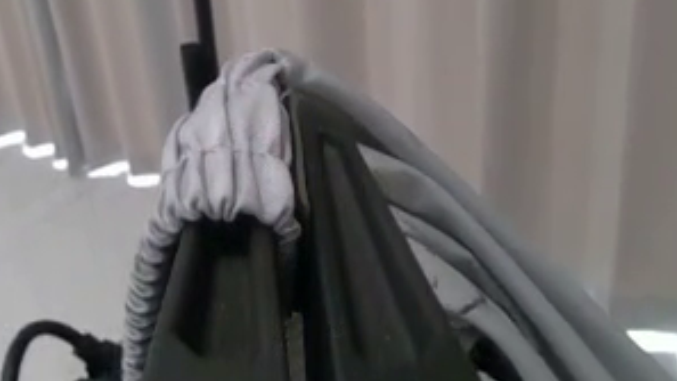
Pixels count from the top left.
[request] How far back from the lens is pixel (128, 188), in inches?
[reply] ~83.1 inches
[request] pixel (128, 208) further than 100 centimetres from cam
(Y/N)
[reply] Y
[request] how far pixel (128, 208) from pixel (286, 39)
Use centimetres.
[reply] ~73.0 centimetres
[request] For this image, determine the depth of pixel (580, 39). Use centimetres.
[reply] ~131.3 centimetres
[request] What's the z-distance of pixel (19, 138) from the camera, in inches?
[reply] ~95.8 inches
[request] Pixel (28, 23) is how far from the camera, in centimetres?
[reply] ~204.0 centimetres
